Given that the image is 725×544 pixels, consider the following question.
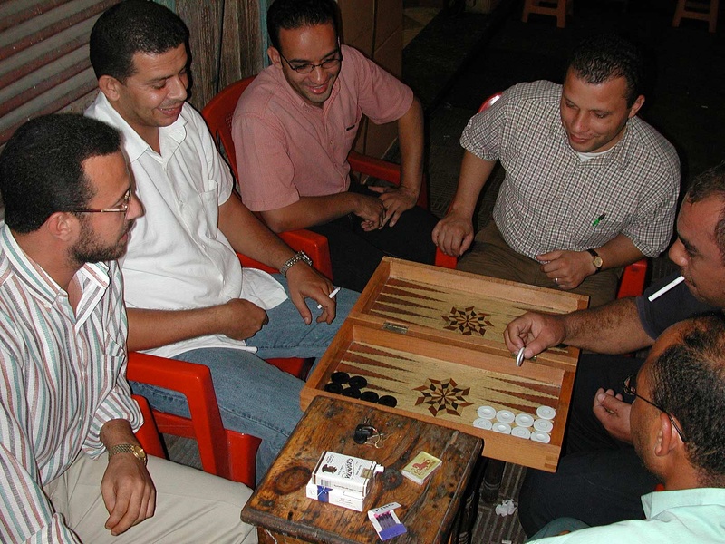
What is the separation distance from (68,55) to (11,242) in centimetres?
75

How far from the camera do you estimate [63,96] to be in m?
2.03

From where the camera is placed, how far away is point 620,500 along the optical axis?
6.34ft

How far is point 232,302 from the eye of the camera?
2164 millimetres

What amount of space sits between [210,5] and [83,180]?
138 cm

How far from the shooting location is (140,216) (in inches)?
75.2

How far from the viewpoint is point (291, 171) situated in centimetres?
262

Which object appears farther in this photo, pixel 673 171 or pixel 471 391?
pixel 673 171

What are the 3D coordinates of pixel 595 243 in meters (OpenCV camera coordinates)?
(0.89, -0.11, 2.64)

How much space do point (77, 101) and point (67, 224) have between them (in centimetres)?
68

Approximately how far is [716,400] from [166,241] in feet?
5.03

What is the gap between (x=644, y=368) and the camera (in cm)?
154

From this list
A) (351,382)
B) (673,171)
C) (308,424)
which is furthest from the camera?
(673,171)

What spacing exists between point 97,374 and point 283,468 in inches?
22.3

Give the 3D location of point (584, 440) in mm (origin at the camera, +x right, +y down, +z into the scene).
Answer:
(732, 553, 2283)

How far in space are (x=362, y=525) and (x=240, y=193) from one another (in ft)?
5.25

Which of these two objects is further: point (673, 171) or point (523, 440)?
point (673, 171)

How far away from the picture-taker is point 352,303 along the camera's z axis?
252 cm

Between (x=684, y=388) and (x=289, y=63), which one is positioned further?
(x=289, y=63)

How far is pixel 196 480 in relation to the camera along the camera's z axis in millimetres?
1867

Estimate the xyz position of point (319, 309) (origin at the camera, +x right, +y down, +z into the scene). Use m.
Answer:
(-0.15, 0.13, 2.49)

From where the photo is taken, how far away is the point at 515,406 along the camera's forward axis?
197 cm

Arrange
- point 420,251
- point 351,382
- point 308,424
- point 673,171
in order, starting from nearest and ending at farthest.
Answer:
point 308,424 < point 351,382 < point 673,171 < point 420,251
